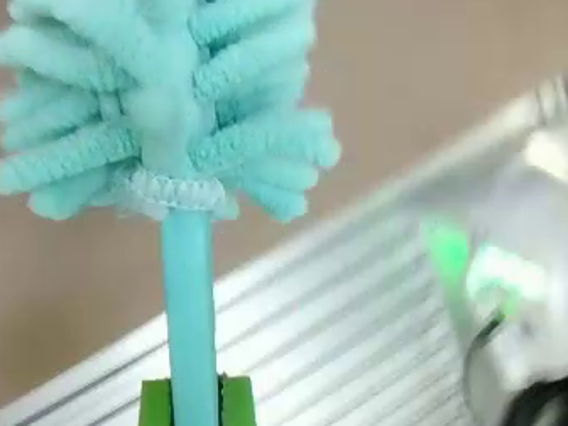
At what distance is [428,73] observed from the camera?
352mm

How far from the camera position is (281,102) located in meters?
0.12

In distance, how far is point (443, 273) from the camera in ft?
1.84

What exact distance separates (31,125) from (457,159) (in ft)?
1.63

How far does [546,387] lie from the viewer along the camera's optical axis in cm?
64.0

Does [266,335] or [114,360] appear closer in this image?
[114,360]

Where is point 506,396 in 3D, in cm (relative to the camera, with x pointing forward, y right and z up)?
(62.2, 24.7, -19.3)

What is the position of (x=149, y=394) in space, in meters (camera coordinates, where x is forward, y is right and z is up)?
(0.131, -0.030, -0.041)

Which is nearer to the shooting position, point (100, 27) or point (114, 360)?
point (100, 27)

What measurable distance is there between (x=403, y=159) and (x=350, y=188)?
0.04 metres

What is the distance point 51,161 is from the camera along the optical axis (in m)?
0.10

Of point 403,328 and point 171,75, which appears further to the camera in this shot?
point 403,328

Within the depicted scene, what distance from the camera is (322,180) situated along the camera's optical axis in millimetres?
330

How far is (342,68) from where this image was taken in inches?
12.85

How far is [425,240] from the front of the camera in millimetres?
549

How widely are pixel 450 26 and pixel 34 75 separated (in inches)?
11.86

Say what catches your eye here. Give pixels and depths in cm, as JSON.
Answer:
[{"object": "duster", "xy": [164, 24], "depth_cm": 10.1}]
